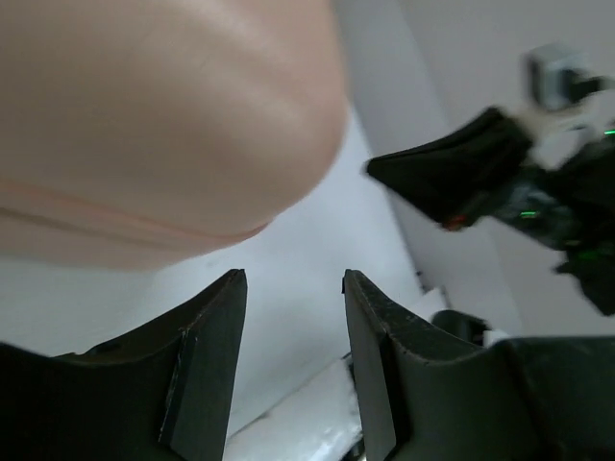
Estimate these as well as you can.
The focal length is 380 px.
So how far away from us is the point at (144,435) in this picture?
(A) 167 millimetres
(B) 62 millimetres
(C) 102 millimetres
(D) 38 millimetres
B
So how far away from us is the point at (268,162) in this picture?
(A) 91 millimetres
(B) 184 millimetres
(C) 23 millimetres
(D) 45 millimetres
B
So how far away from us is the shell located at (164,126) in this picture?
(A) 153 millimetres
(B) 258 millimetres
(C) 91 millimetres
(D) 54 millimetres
A
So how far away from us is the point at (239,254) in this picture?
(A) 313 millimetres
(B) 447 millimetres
B
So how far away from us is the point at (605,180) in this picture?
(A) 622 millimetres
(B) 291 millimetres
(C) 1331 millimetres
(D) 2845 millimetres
B
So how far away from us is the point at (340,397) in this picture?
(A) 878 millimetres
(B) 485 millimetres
B
